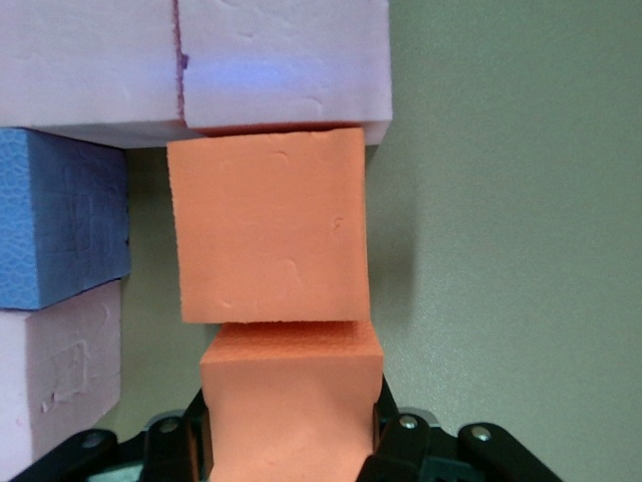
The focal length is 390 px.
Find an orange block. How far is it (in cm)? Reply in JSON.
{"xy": [271, 205], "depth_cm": 11.9}
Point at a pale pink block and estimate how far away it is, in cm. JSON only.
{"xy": [279, 62], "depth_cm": 11.4}
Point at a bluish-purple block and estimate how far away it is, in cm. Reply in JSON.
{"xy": [63, 186], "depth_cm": 13.8}
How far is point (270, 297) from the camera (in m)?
0.122
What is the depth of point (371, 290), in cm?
18.1
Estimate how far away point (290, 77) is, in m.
0.114
